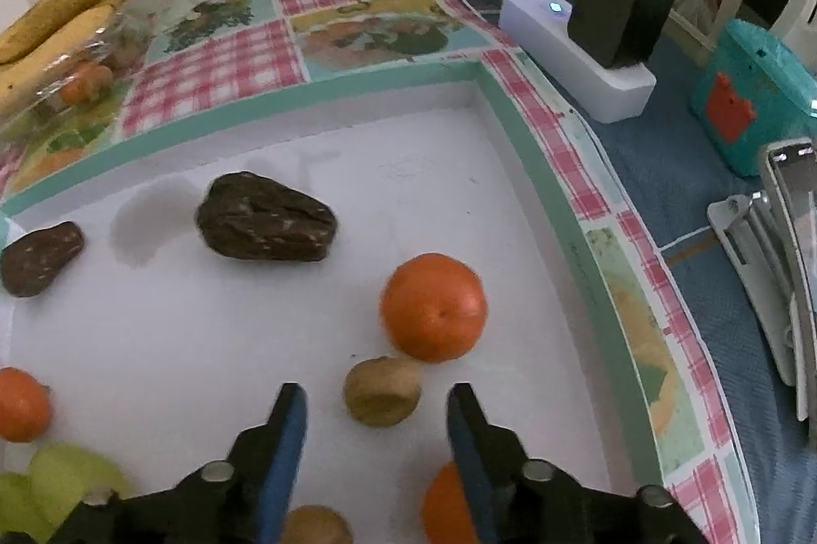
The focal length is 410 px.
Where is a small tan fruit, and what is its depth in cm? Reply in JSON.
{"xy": [380, 392], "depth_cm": 12.3}
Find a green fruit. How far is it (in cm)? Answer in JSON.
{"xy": [65, 474], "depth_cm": 10.4}
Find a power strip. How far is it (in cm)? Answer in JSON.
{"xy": [533, 15], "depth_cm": 20.6}
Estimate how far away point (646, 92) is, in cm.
18.5
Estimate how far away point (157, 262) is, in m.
0.173
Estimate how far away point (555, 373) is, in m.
0.142
